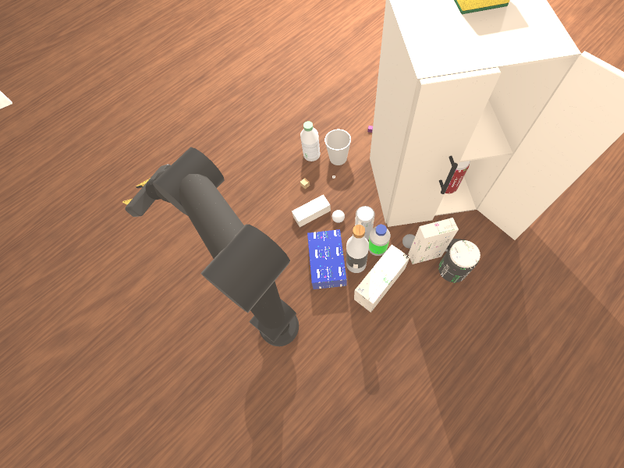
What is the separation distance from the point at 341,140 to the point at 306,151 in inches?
4.79

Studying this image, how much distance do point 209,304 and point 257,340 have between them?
0.599 ft

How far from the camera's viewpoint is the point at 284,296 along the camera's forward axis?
1087 mm

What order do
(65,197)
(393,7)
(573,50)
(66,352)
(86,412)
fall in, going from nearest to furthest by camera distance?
(573,50)
(393,7)
(86,412)
(66,352)
(65,197)

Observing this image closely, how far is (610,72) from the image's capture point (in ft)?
2.07

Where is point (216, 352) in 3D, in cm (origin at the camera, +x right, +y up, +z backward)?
(-26.7, -33.0, -103.4)

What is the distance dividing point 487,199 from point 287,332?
2.275ft

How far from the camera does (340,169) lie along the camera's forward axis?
1264 mm

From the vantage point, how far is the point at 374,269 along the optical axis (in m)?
1.00

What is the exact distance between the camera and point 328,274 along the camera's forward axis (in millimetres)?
1042

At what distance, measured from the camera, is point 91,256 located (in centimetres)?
119.5

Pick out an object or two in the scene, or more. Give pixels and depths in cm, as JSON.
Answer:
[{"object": "box", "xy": [381, 278], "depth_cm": 99.0}, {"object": "block", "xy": [311, 210], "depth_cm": 115.8}, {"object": "bottle", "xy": [379, 240], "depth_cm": 103.5}]

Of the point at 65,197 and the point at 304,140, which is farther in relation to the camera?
the point at 65,197

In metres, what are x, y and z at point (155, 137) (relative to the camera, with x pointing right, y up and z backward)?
(-0.586, 0.361, -1.390)

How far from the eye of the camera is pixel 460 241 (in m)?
0.98

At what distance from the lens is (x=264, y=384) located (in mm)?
988

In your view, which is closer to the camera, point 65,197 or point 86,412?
point 86,412

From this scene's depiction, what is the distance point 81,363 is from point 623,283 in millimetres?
1535
